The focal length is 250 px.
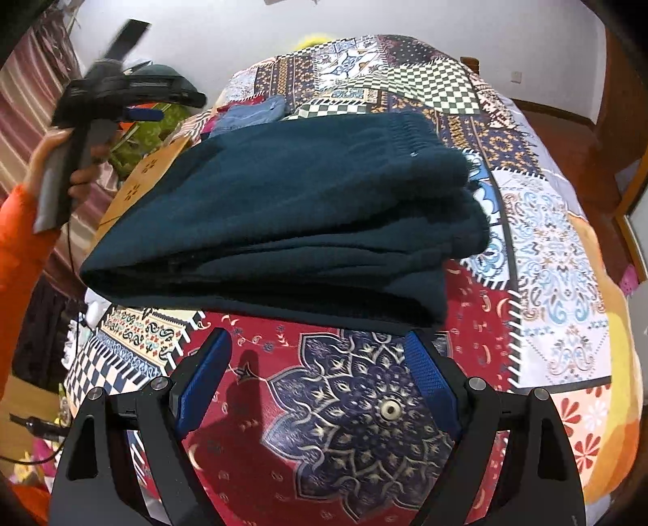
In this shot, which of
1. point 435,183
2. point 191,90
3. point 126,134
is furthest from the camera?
point 191,90

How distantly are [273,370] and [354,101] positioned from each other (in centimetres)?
37.9

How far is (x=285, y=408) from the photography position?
0.351 feet

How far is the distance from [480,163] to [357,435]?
1.114 feet

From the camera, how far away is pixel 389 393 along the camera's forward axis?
0.369ft

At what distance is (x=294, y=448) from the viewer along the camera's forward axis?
9.3 cm

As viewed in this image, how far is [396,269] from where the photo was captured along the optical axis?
117 mm

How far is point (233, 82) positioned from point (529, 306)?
926 mm

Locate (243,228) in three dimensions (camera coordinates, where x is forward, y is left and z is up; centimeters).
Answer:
(12.4, 3.7, 2.0)

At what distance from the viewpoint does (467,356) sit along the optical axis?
0.444 feet

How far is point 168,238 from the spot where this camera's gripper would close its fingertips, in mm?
106

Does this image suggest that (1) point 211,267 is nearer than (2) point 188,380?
No

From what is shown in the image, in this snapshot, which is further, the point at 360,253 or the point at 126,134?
the point at 126,134

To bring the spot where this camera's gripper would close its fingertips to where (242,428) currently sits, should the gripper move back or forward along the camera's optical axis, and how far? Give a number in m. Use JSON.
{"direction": "back", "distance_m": 0.030}

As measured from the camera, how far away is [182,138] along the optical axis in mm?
815

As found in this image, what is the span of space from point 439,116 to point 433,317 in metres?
0.37

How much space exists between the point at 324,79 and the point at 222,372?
0.71 meters

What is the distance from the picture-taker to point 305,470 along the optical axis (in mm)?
85

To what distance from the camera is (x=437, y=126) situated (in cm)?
31.3

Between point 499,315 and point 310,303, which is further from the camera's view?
point 499,315

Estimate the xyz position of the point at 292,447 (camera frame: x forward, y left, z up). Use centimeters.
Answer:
(9.3, 1.1, -8.2)

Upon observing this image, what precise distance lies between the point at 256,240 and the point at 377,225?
0.06 m

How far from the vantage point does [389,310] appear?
138mm

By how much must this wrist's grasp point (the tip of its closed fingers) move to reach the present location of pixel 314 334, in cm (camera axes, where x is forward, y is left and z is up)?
(0.7, 0.2, -0.1)

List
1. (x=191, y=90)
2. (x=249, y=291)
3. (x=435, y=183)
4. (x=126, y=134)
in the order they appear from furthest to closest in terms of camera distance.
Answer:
(x=191, y=90) → (x=126, y=134) → (x=249, y=291) → (x=435, y=183)

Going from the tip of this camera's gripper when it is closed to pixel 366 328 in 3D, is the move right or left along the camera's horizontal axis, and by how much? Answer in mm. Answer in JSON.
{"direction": "right", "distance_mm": 27}

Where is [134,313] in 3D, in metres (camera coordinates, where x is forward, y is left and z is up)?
(0.169, 0.154, -0.039)
